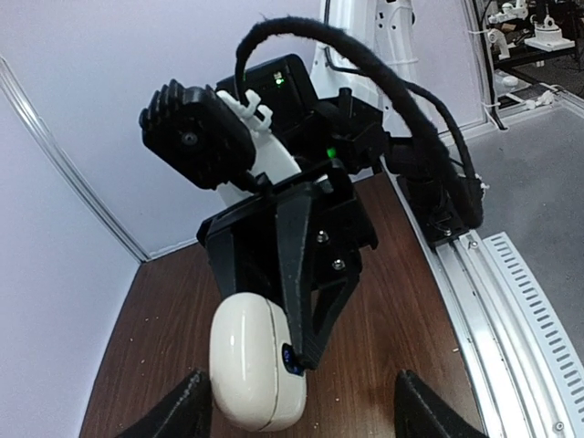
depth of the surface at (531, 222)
0.374 metres

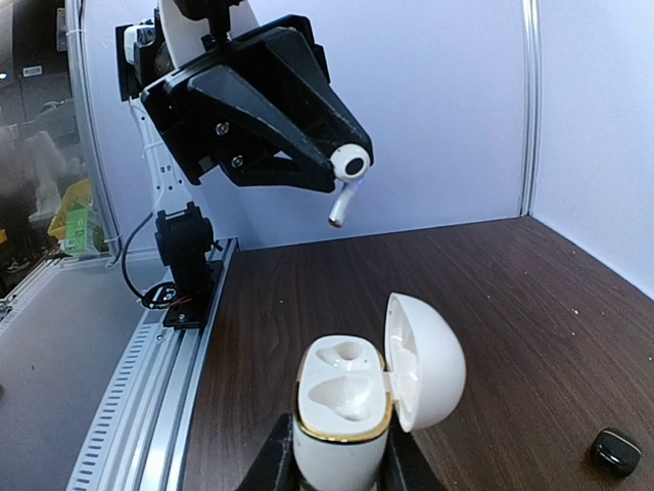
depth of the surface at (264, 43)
0.142 metres

